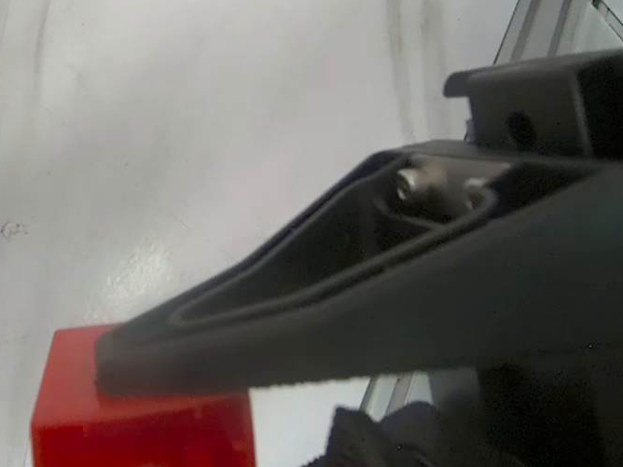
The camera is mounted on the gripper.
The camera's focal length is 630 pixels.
Q: Distance of pixel (148, 356) from the lens?
A: Its depth is about 9.2 cm.
Q: Guess how far pixel (76, 415) is from the lens.
A: Pixel (76, 415) sits about 8.9 cm away.
Q: pixel (614, 86) or pixel (224, 122) nearer to camera
A: Going with pixel (614, 86).
